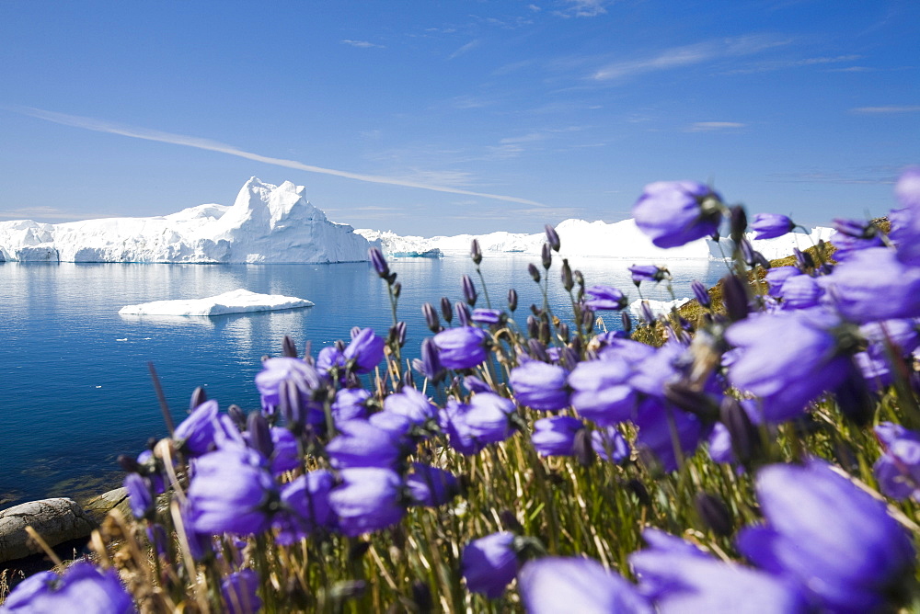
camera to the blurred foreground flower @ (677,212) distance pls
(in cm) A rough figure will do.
15
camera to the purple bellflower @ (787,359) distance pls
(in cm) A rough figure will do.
14
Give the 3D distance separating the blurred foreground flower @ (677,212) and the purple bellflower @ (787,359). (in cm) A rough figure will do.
4
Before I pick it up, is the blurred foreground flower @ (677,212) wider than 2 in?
no
